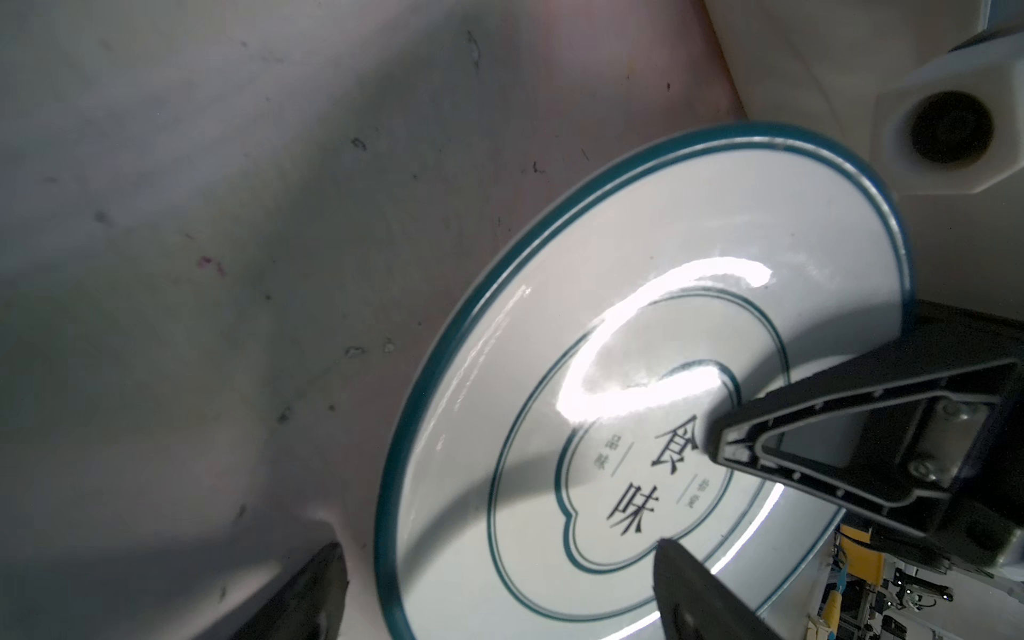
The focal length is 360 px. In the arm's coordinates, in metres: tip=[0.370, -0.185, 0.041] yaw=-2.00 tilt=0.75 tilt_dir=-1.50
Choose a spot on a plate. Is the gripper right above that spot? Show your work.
Plate: at (554, 442)
Where the gripper would land: (486, 532)
Offset right in the picture: about 0.020 m
Offset up in the picture: about 0.020 m
Picture right, in the arm's axes = (cos(yaw), sin(yaw)) = (cos(-2.00), sin(-2.00)) = (-0.416, -0.909)
Picture up, in the arm's axes = (-sin(yaw), cos(yaw)) = (0.909, -0.416)
Move = offset right * picture right + offset up * picture up = 0.020 * (-0.416, -0.909) + 0.020 * (0.909, -0.416) = (0.010, -0.027) m
Goal = tip + move = (0.370, -0.185) + (0.010, -0.027) = (0.380, -0.212) m
Distance to move = sqrt(0.010^2 + (-0.027)^2) = 0.029 m
Lined up (within 0.02 m)? 0.029 >= 0.02, so no
